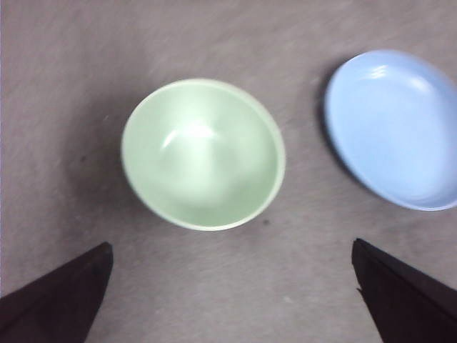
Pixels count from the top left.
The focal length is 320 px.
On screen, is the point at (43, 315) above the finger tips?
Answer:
No
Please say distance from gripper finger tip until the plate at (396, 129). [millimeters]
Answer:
344mm
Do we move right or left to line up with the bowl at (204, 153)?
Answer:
Left
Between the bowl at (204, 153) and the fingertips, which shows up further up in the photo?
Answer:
The bowl at (204, 153)
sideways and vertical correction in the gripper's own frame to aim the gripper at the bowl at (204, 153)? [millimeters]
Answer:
Left 32mm, down 29mm
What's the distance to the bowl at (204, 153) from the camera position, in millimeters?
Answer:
338mm
